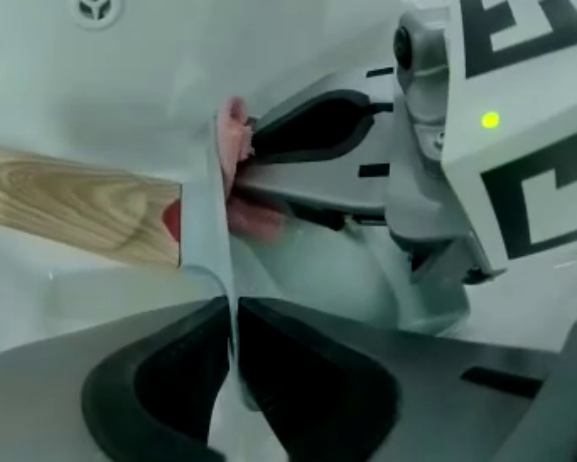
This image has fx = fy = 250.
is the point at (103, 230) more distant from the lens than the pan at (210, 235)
no
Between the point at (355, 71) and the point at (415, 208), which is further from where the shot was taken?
the point at (355, 71)
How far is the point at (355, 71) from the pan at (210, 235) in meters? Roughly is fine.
~0.12m
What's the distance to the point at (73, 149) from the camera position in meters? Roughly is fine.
~0.12m
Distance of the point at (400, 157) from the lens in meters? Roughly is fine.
~0.09m
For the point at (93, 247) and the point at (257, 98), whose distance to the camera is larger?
the point at (257, 98)
